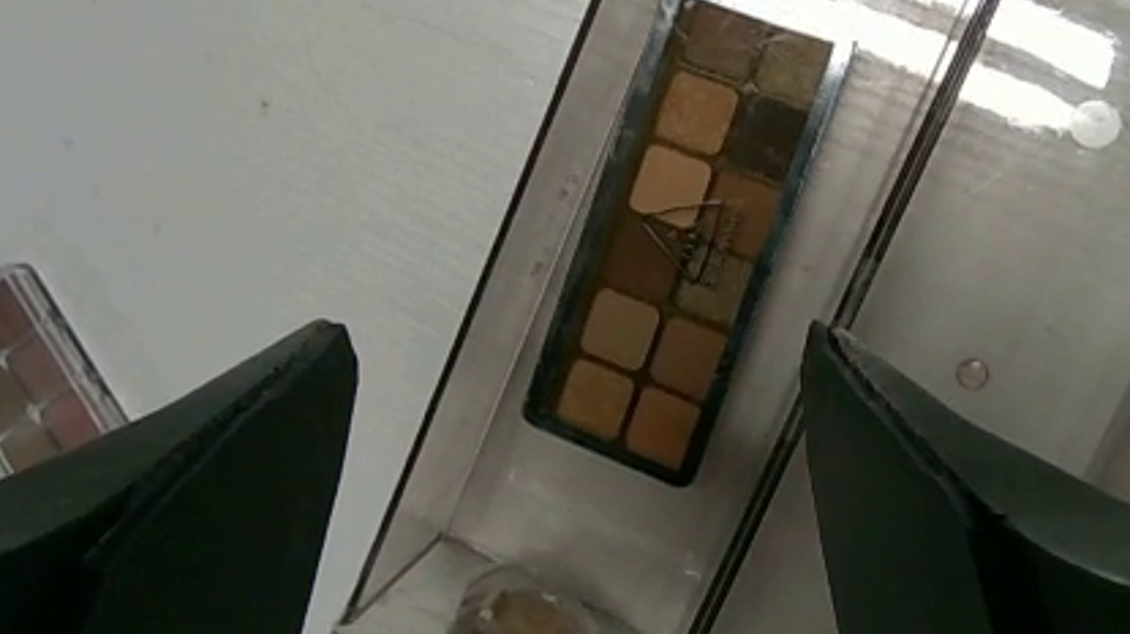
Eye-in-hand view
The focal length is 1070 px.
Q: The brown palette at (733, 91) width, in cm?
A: Around 4.9 centimetres across.
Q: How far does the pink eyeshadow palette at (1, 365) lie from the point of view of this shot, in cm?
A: It's 34.2 centimetres away.
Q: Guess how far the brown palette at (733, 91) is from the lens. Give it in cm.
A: The depth is 28.1 centimetres.
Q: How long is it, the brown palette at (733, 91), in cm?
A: Somewhere around 12.4 centimetres.
